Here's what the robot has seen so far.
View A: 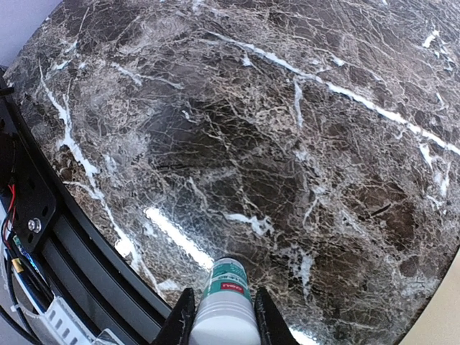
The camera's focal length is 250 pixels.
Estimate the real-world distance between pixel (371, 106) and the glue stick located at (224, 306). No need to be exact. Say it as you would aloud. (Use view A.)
Sixteen centimetres.
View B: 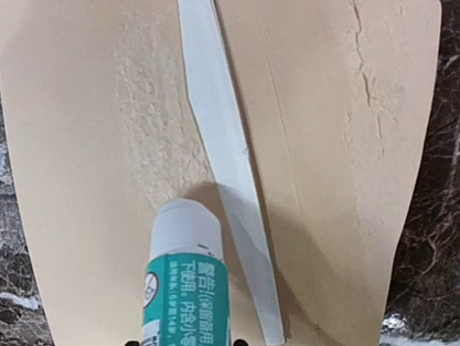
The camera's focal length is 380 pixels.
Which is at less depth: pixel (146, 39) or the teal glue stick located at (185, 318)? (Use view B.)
The teal glue stick located at (185, 318).
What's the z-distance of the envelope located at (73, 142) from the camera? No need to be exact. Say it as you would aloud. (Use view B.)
Thirteen centimetres.
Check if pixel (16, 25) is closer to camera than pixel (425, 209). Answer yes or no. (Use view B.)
No.
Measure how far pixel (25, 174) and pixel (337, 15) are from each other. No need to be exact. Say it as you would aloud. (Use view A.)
Thirty-two centimetres.
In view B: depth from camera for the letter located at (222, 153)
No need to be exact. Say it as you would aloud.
Twelve centimetres.
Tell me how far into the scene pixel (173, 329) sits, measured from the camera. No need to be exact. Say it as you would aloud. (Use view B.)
Eight centimetres.
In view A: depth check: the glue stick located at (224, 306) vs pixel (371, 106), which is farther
Pixel (371, 106).
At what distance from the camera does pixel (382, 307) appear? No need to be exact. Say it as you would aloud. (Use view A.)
Thirteen centimetres.
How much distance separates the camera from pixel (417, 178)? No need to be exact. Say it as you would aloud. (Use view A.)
Fourteen centimetres.
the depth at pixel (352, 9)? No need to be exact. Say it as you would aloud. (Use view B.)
Eleven centimetres.
